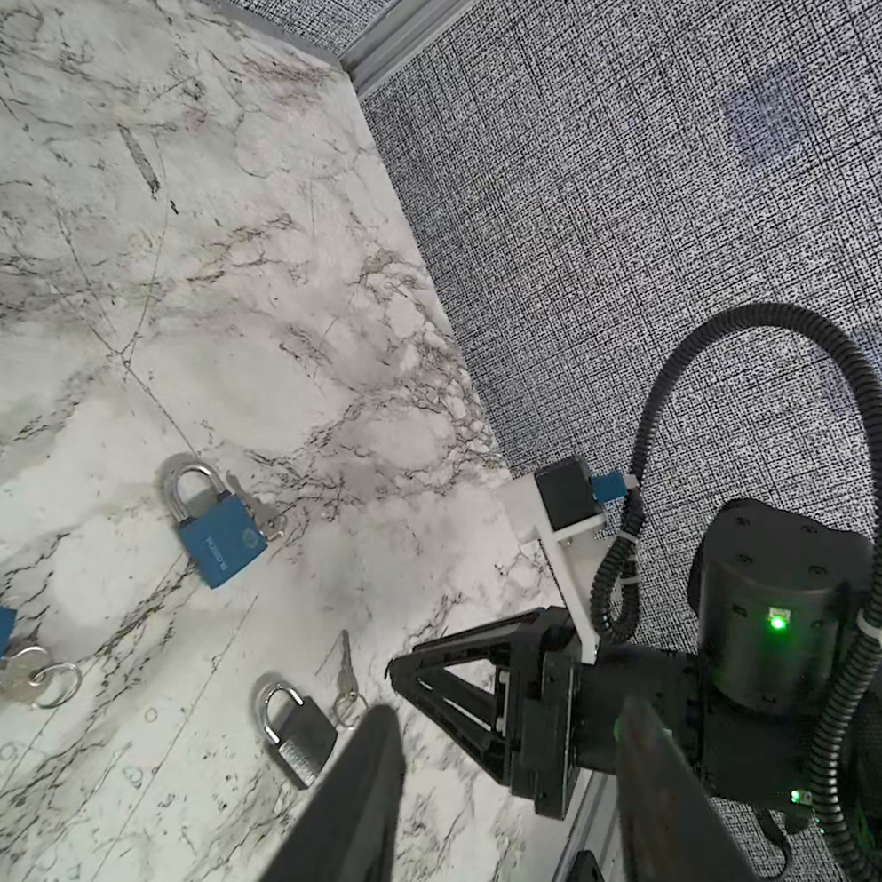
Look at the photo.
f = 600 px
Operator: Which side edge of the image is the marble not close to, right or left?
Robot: right
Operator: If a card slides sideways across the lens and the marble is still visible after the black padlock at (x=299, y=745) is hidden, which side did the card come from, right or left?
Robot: right
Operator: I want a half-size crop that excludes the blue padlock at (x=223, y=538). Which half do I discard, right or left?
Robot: left
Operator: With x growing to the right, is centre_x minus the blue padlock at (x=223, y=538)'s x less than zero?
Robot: no
